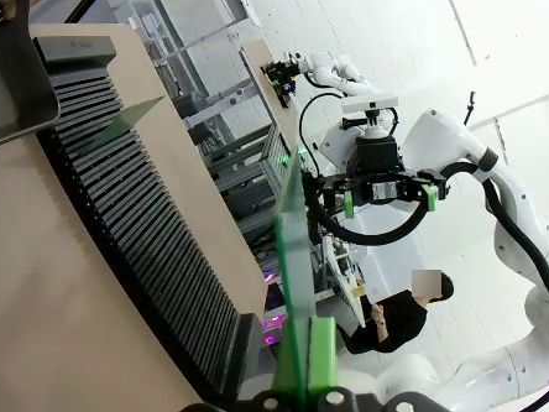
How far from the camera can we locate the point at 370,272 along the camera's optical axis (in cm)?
252.9

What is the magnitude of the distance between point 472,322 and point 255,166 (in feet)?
7.589

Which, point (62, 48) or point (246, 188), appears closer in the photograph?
point (62, 48)

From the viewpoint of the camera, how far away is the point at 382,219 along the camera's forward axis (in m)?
2.430

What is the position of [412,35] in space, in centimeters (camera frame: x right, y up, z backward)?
(122.3, 154.8, -370.5)

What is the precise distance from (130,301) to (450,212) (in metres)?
4.430

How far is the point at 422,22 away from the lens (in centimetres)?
364.2

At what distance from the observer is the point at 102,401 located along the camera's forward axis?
0.345 metres

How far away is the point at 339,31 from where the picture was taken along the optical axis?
12.338 feet

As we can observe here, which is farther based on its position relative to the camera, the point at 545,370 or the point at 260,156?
the point at 260,156

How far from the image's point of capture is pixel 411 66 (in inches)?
150.54

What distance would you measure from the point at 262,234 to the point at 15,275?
2.184m

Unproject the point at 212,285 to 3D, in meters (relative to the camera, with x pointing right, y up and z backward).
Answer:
(-0.088, -0.111, -0.619)

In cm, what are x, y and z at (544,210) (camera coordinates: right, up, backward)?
(290.5, -3.2, -422.0)

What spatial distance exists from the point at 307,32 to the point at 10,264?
385.1 centimetres

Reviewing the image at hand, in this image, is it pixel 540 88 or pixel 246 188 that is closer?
pixel 246 188

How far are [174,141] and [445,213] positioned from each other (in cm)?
416.7

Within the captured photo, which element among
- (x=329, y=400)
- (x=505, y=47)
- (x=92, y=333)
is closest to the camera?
(x=329, y=400)

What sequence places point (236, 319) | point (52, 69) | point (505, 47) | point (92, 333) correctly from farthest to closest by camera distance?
point (505, 47), point (236, 319), point (52, 69), point (92, 333)

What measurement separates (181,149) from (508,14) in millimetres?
3943

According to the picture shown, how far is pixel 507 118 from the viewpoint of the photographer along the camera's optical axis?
389.6 centimetres

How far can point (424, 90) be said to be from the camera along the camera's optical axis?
391.2 cm

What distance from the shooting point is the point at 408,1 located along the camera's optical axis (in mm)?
3579
